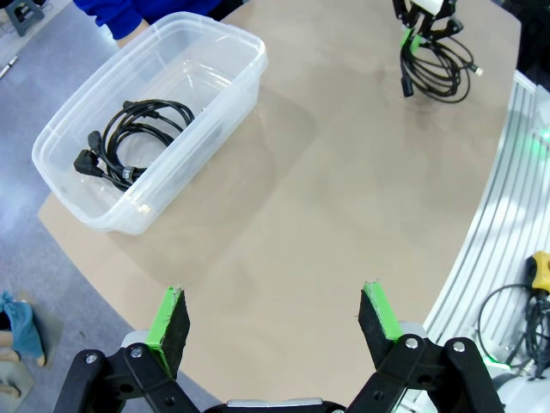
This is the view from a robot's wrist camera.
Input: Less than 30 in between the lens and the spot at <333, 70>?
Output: yes
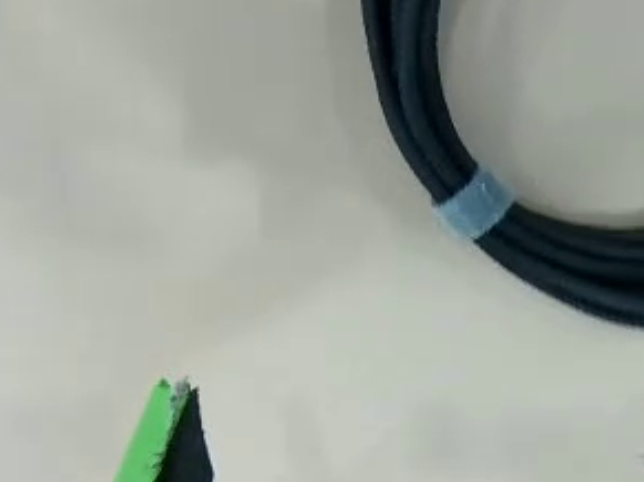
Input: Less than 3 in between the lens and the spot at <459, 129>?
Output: no
